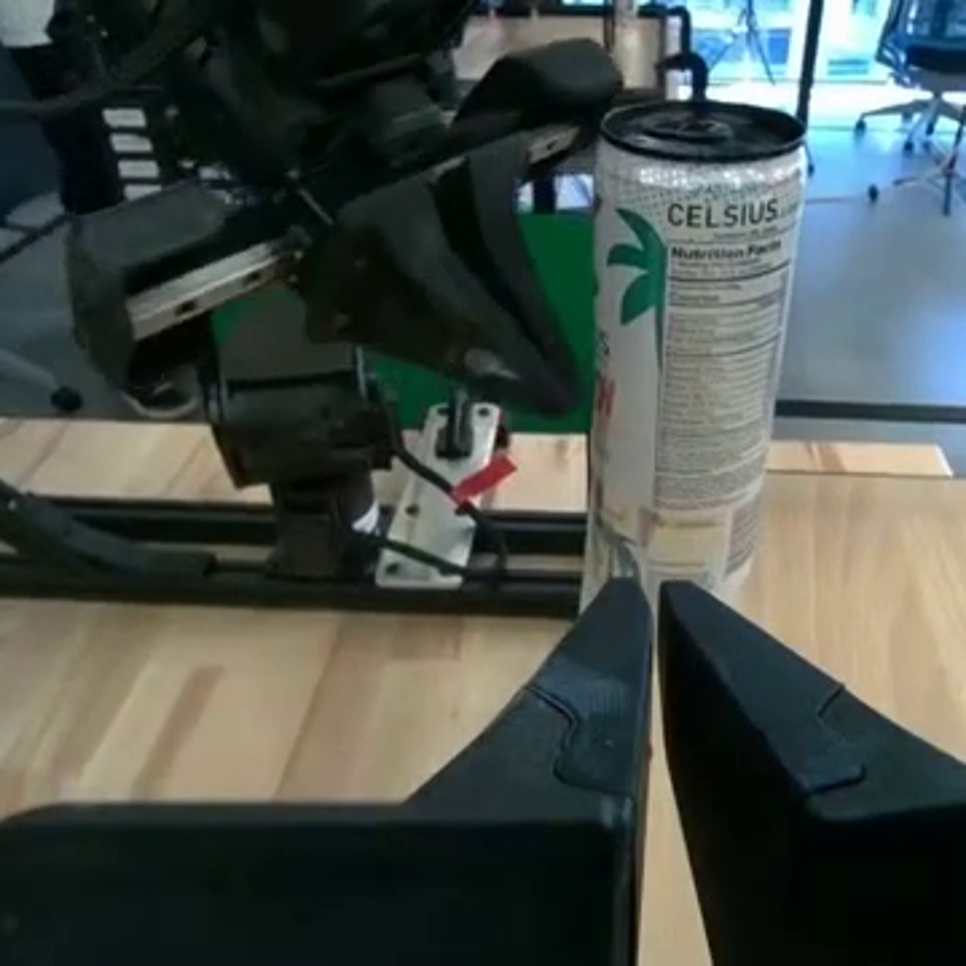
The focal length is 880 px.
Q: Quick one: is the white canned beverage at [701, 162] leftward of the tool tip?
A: nope
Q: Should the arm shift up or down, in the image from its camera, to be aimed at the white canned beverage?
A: up
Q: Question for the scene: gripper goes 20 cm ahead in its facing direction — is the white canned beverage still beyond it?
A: nope
